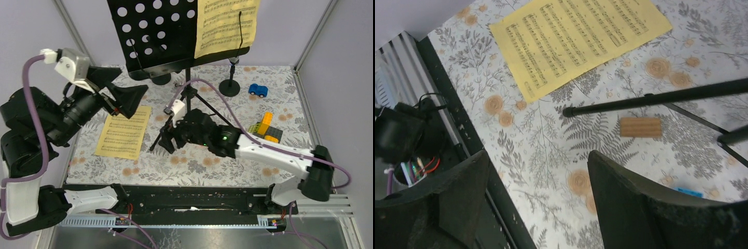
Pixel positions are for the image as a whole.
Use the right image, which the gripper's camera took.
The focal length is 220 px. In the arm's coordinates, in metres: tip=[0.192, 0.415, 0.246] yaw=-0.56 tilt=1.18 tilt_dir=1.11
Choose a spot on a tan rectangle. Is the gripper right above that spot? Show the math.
Tan rectangle: pixel (641, 126)
Going straight down, the gripper lands at: (571, 178)
Offset right in the picture ~ 0.114 m
Offset up in the picture ~ 0.076 m
Picture right, in the arm's axes = (cos(yaw), sin(yaw)) = (cos(-0.56), sin(-0.56)) = (0.847, -0.531)
Picture up, in the arm's axes = (-sin(yaw), cos(yaw)) = (0.531, 0.847)
Move = offset right * picture right + offset up * picture up = 0.114 * (0.847, -0.531) + 0.076 * (0.531, 0.847) = (0.137, 0.004) m
New position = tip + move = (0.192, 0.415) + (0.137, 0.004) = (0.329, 0.419) m
Length of the move = sqrt(0.137**2 + 0.004**2) = 0.137 m
Lined up (within 0.02 m)? 0.137 >= 0.02, so no
